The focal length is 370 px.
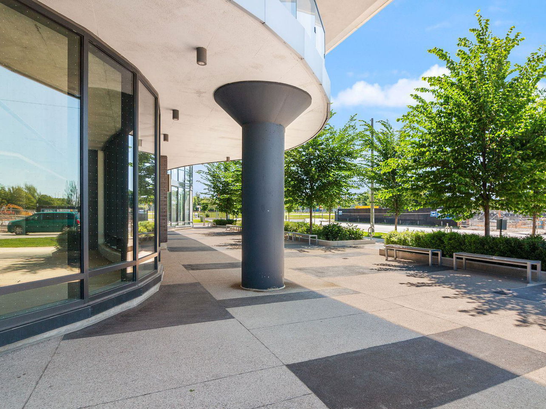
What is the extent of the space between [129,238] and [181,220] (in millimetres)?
35321

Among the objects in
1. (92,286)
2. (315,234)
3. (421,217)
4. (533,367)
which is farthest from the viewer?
(421,217)

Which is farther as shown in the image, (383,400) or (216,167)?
(216,167)

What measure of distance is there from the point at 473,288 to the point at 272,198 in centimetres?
486

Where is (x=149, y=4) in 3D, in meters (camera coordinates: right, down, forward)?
(-1.47, -2.40, 4.56)

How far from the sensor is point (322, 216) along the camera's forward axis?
71487 millimetres

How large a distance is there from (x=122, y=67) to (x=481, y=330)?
7013 mm

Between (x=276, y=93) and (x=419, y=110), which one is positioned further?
(x=419, y=110)

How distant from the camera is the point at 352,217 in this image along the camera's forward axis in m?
52.3

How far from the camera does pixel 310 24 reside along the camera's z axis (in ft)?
21.9

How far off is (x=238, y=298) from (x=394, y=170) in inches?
564

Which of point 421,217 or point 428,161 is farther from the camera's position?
point 421,217

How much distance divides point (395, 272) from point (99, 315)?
754 cm

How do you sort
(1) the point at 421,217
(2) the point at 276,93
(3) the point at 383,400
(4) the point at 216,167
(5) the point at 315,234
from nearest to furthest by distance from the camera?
(3) the point at 383,400
(2) the point at 276,93
(5) the point at 315,234
(4) the point at 216,167
(1) the point at 421,217

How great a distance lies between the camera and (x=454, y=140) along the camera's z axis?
10357mm

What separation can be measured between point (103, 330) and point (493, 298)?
6.84 metres

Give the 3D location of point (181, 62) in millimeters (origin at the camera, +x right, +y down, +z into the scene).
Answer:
(-1521, -2373, 6295)

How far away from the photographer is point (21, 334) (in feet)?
15.1

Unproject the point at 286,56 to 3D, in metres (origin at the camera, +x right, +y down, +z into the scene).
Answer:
(0.22, -2.38, 5.95)

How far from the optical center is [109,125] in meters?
6.43

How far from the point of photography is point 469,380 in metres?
3.53

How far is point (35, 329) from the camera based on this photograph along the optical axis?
4.73m

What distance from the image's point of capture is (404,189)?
39.0 ft
